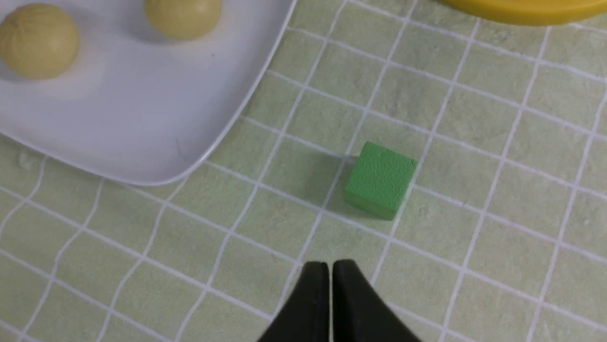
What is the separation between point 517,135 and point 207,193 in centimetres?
21.6

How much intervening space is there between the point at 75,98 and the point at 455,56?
0.920ft

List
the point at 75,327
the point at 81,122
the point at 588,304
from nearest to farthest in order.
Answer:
the point at 588,304 → the point at 75,327 → the point at 81,122

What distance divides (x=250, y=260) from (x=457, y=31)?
0.223m

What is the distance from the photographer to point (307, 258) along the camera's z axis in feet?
0.940

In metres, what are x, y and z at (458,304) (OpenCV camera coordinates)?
(0.095, 0.082, 0.270)

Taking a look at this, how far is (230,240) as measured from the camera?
0.295m

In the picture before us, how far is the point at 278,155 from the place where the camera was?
0.310 meters

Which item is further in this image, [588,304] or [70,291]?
[70,291]

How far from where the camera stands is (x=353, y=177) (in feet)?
0.869

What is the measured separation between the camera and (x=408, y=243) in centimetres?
28.4

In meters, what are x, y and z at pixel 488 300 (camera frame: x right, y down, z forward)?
(0.114, 0.080, 0.269)

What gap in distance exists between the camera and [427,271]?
277mm

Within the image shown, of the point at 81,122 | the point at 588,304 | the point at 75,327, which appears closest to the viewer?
the point at 588,304

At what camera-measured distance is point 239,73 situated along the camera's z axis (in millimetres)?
322

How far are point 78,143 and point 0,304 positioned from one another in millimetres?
119

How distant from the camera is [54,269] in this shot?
0.301 metres

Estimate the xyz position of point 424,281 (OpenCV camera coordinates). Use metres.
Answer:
(0.076, 0.070, 0.276)

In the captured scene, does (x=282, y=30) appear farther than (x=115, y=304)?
Yes

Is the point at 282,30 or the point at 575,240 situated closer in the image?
the point at 575,240

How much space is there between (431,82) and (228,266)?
19.1 cm

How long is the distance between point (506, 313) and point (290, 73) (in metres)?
0.216

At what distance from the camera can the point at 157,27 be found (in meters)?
0.319
